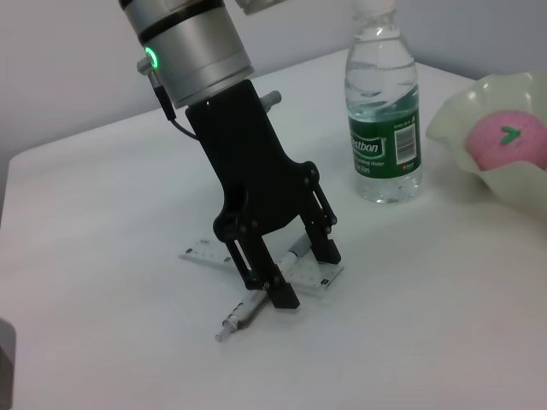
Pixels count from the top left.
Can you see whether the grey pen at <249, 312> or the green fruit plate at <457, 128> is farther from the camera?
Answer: The green fruit plate.
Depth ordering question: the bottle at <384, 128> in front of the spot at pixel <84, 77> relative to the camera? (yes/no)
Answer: Yes.
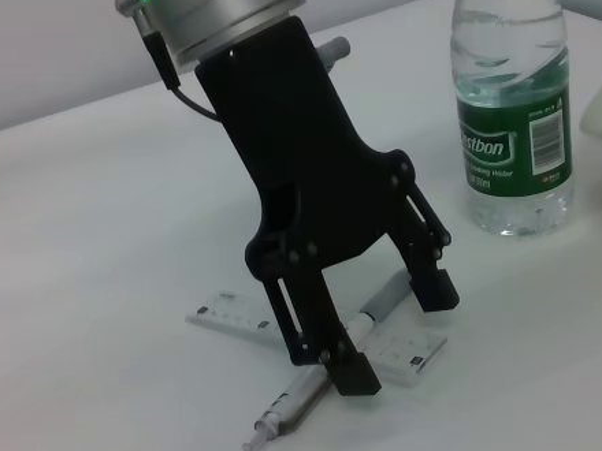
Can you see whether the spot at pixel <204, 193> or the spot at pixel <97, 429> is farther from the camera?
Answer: The spot at pixel <204, 193>.
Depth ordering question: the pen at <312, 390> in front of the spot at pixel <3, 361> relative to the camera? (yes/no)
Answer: Yes.
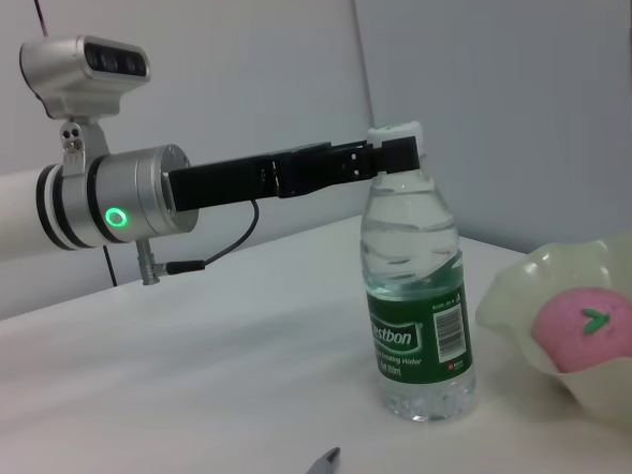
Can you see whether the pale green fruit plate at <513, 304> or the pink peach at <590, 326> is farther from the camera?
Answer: The pale green fruit plate.
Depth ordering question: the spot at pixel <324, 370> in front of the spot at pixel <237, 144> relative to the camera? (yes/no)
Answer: Yes.
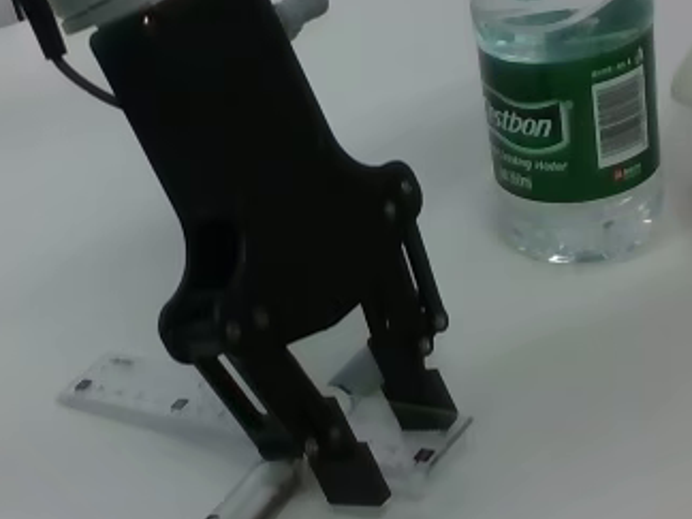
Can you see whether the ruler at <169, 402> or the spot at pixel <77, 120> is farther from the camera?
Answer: The spot at pixel <77, 120>.
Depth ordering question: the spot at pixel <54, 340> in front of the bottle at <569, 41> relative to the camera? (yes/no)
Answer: No.
